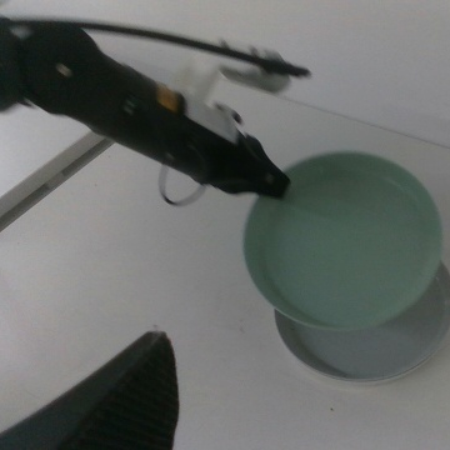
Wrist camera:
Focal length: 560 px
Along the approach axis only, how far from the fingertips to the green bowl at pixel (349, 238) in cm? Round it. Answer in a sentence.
Along where the gripper points, the separation between its tips and the green bowl at pixel (349, 238) is 38 centimetres.
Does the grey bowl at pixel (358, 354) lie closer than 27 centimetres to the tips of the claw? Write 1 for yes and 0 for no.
0
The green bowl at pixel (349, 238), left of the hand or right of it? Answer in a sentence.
In this image, the green bowl at pixel (349, 238) sits on the gripper's right.
